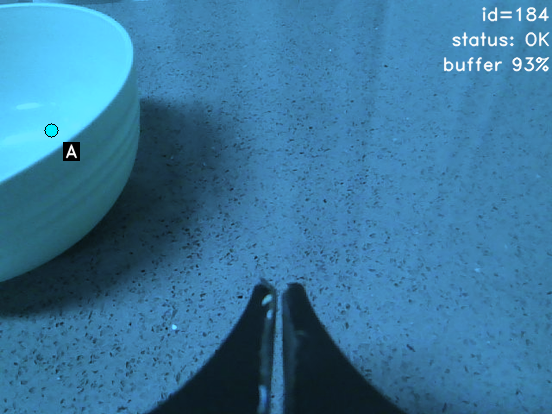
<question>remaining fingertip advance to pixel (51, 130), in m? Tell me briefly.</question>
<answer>0.213 m in the pointing direction.</answer>
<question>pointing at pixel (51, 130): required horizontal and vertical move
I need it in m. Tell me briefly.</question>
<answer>It needs 0.164 m to the left and 0.008 m up.</answer>
